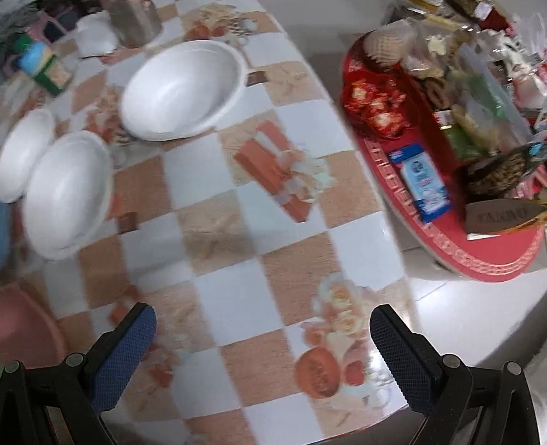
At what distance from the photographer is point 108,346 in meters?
0.07

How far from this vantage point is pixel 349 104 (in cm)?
44.4

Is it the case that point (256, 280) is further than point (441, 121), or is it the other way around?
point (441, 121)

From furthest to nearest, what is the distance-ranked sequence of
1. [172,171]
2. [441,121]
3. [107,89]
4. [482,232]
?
[441,121] > [482,232] > [107,89] > [172,171]

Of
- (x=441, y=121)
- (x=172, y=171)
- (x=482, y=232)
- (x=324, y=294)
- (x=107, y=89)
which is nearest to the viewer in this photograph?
(x=324, y=294)

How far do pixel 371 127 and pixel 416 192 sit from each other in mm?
145

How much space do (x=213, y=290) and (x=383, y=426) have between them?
882 millimetres

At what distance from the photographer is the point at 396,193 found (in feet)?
1.43

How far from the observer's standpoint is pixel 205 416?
185 millimetres

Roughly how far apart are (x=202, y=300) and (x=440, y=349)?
0.93m

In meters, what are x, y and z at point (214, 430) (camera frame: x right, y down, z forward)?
(-0.053, 0.197, 0.182)

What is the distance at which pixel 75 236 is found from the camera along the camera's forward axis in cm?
21.7

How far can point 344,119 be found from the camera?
1.514 ft

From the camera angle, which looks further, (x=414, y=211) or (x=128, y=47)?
(x=414, y=211)

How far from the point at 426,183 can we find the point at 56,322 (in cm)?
61.2

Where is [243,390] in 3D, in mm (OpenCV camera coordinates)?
(-25, 149, 193)

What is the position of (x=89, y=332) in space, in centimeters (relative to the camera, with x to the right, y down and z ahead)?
(-18.8, 11.2, 19.7)

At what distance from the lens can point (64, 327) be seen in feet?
0.64

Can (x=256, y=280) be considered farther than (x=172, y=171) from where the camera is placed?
No

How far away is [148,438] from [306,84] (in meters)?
0.42

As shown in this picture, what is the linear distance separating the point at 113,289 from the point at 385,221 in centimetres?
26.6

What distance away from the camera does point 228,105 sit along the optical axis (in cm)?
19.8

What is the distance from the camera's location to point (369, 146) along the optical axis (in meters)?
0.45
